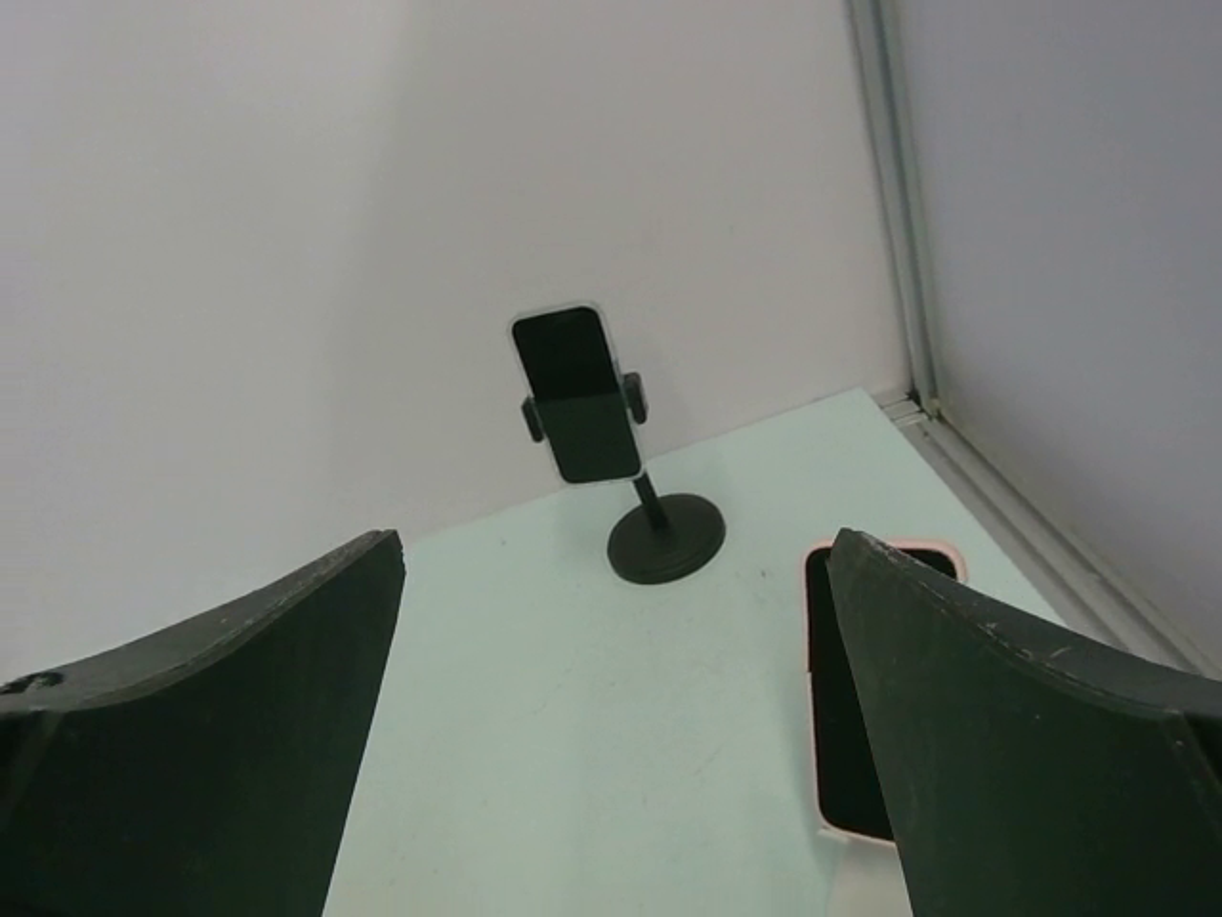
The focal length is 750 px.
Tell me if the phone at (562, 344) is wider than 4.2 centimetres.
Yes.
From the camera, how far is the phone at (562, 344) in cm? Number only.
54.3
